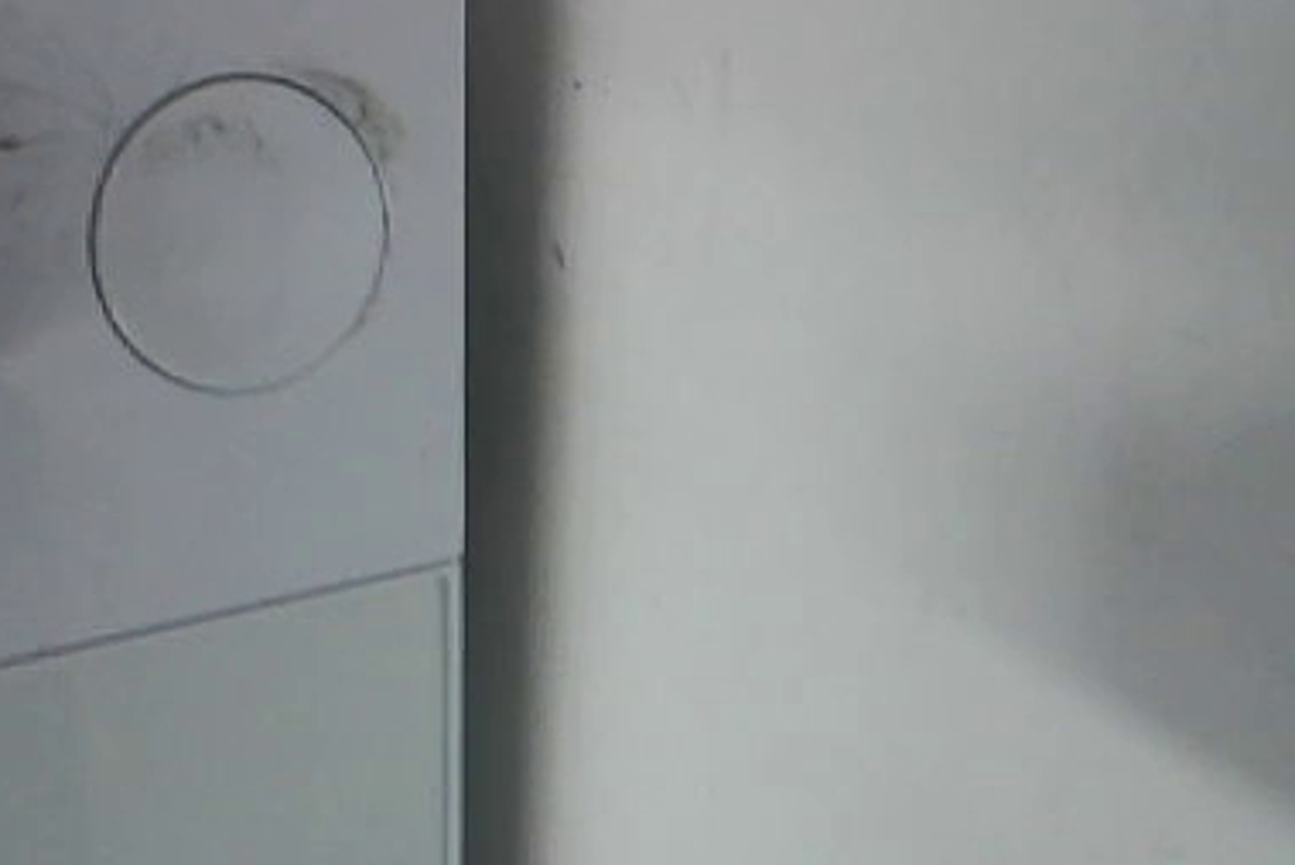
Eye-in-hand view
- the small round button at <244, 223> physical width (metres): 0.04
